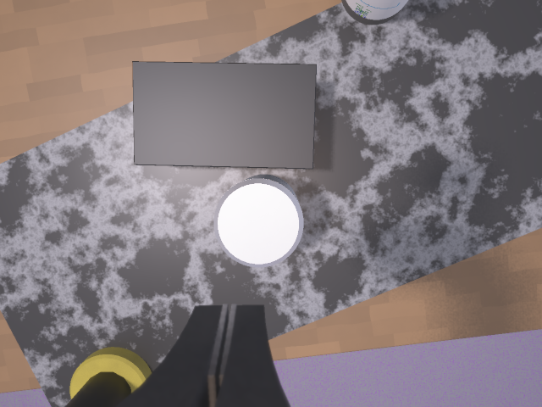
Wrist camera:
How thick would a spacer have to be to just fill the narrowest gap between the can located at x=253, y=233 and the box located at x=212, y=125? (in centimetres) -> About 0.8 cm
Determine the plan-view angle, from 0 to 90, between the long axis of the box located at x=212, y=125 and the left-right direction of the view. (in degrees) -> About 1 deg
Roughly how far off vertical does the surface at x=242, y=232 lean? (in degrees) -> About 90 deg
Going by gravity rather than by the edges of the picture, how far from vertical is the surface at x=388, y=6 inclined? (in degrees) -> About 0 deg
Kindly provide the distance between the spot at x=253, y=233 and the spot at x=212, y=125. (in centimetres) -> About 10.2 cm
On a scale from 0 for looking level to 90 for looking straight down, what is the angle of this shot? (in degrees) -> About 84 deg
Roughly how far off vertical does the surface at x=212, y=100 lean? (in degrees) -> About 90 deg
